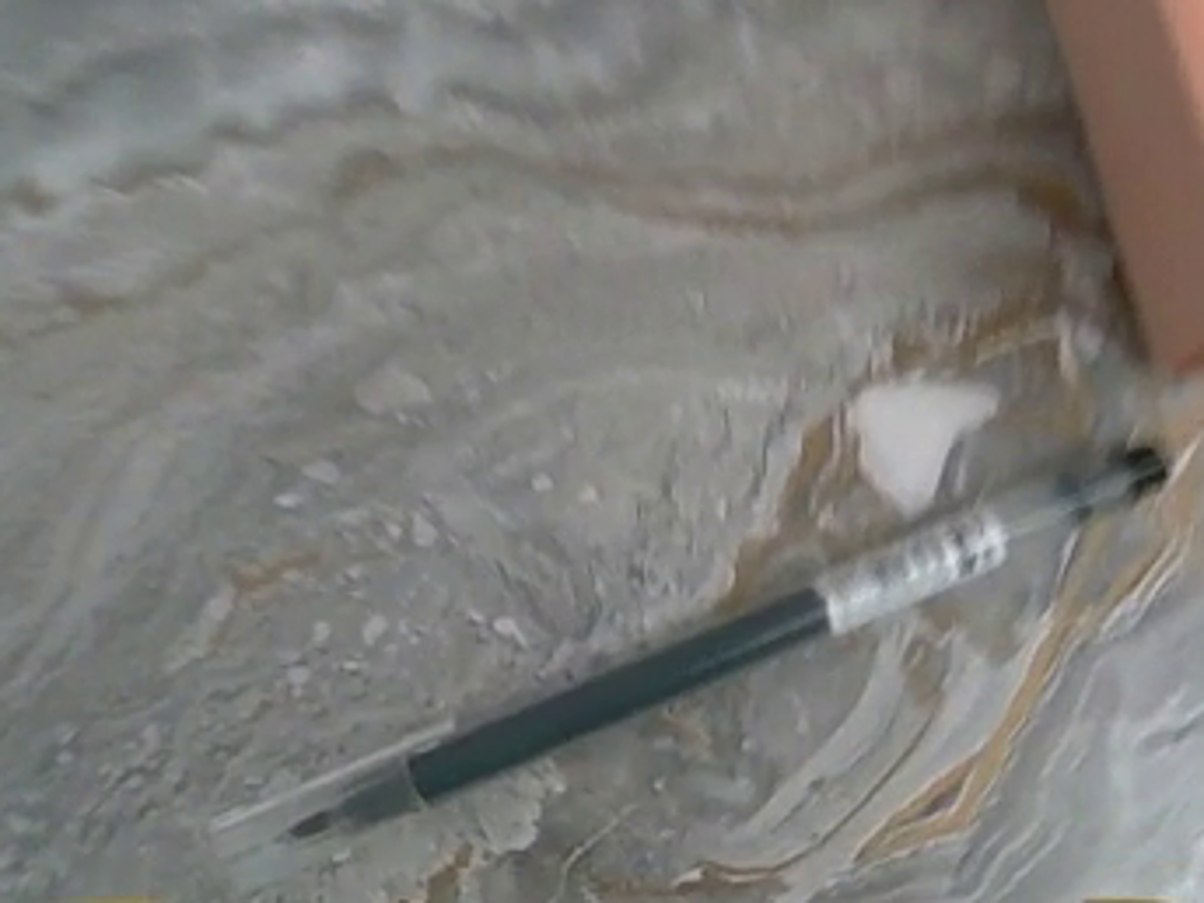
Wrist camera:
Prompt: Is a finger opening of 3 cm too small for the white fleck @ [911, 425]?
Response: no

Prompt: Considering only horizontal position, should the white fleck be moved right or left to be centred in the frame?
Response: left

